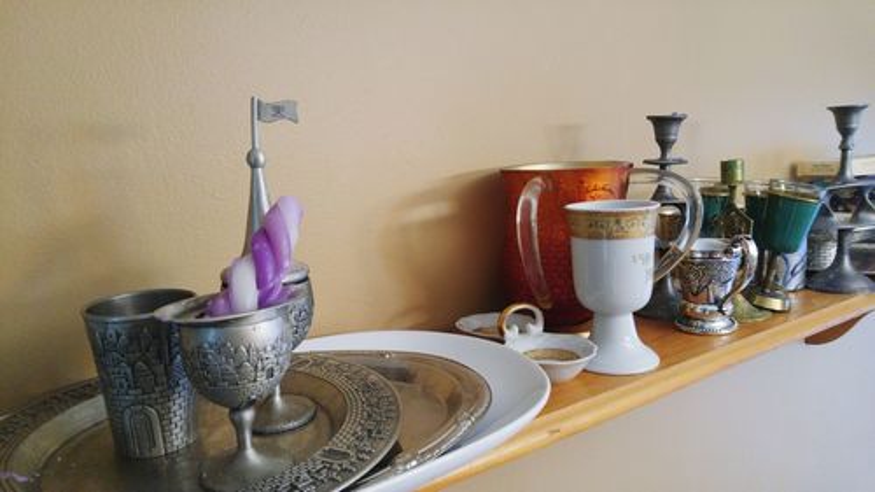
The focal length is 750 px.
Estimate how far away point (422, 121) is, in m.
0.66
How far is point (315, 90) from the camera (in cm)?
60.6
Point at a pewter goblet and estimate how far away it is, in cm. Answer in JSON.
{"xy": [291, 403], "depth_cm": 50.6}
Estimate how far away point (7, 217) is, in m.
0.50
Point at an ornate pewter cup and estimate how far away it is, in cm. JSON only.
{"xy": [142, 372], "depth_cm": 44.8}
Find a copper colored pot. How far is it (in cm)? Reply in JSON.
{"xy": [552, 231], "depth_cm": 65.7}
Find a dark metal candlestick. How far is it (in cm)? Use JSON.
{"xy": [667, 217], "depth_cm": 71.2}
